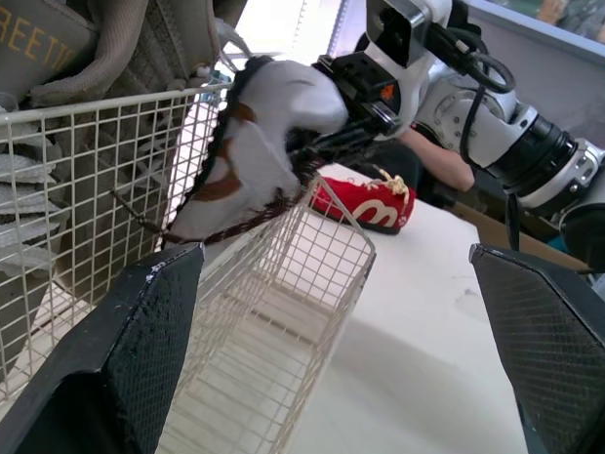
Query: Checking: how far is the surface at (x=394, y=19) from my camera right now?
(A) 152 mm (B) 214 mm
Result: B
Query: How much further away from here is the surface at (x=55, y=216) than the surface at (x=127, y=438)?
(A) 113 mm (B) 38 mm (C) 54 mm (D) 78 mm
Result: A
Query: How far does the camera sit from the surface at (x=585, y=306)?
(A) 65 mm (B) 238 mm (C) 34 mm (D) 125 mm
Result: A
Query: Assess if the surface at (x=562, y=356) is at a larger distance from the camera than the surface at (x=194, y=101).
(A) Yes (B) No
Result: B
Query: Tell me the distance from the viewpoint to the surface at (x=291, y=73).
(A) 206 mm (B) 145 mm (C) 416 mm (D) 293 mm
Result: A
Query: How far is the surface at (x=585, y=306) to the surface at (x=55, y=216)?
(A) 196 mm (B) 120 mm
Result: A
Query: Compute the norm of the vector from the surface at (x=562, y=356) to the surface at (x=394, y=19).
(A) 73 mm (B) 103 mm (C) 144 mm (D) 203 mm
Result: D
